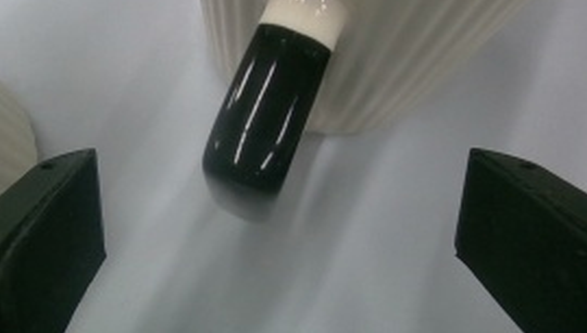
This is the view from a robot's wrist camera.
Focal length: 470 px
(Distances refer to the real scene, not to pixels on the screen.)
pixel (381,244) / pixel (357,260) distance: 0.9 cm
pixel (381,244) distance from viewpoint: 15.7 cm
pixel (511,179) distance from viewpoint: 8.7 cm
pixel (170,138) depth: 15.7 cm
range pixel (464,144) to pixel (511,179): 8.5 cm
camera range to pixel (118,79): 16.0 cm
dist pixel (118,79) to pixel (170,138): 2.9 cm
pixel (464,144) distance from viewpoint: 16.9 cm
